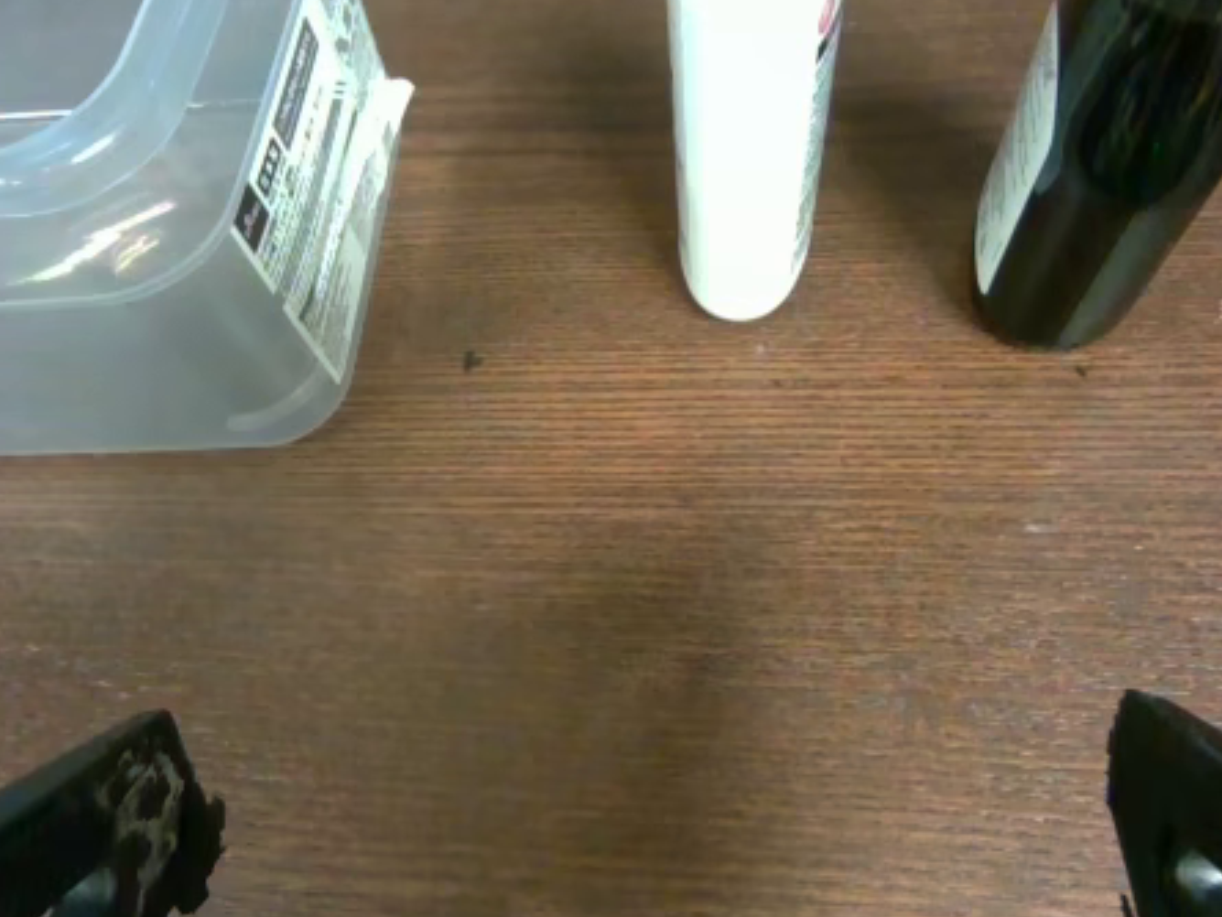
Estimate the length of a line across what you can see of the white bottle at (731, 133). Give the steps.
Real size ≈ 2.7 cm
Opposite edges: (676, 133), (825, 133)
Apparent size = 825 - 676 = 149 px
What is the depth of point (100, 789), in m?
0.077
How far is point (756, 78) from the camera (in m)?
0.145
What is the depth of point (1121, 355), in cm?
19.7
